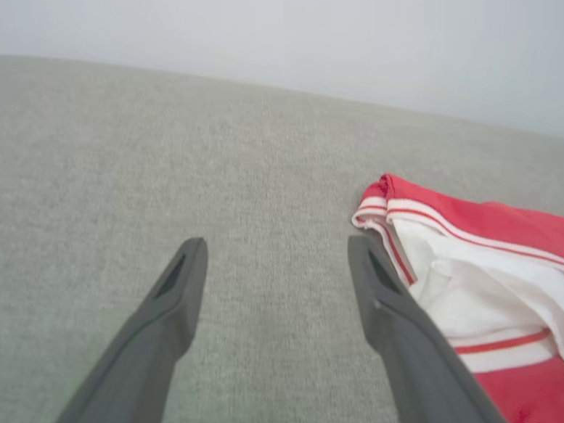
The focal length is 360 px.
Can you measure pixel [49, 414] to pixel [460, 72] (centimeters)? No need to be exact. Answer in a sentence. The actual distance between pixel [49, 414] and pixel [460, 72] is close to 67 cm.
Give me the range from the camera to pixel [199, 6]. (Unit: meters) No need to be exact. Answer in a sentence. From where the picture was taken, pixel [199, 6] is about 0.49 m away.
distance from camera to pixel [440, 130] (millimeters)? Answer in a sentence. From where the picture was taken, pixel [440, 130] is about 365 mm away.
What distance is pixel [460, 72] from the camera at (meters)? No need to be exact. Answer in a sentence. Relative to the camera, pixel [460, 72] sits at a depth of 0.58 m.
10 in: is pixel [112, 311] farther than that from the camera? no
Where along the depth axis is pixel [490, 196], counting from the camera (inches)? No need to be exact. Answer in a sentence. Pixel [490, 196] has a depth from the camera of 11 in.
